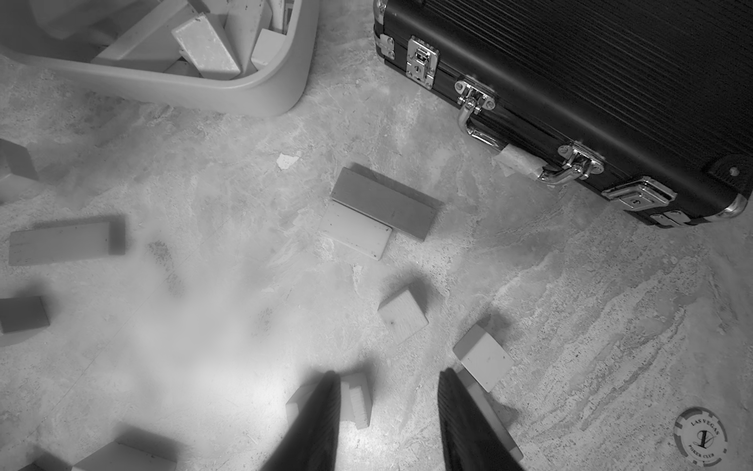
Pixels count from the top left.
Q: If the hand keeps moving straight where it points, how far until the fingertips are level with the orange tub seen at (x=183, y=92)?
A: Counting only the direction the gripper points, the orange tub seen at (x=183, y=92) is ahead of the jaw tips by 17.2 cm.
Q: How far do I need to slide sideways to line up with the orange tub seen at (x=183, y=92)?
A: The side-to-side move that centers the gripper on the orange tub seen at (x=183, y=92) is 16.0 cm left.
